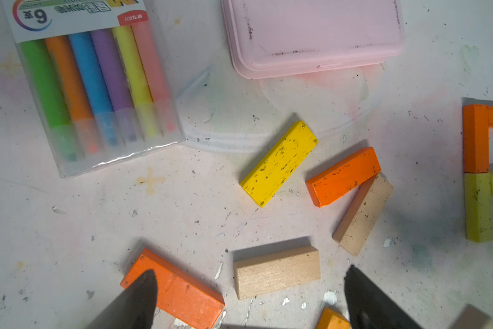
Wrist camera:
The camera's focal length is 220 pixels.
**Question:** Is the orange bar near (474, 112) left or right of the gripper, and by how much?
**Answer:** 307 mm right to line up with the orange bar near (474, 112).

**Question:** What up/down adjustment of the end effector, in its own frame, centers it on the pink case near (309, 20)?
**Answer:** The gripper's vertical error to the pink case near (309, 20), expressed in its own frame, is 98 mm up.

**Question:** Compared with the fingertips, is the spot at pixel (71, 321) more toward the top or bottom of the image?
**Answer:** The spot at pixel (71, 321) is closer to the bottom edge than the fingertips.

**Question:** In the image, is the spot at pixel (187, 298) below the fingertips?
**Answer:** Yes.

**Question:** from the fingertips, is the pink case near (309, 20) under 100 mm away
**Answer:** no

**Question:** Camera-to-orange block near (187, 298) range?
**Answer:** It's about 190 mm away.

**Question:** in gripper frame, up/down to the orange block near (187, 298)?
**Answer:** Target offset 108 mm down.

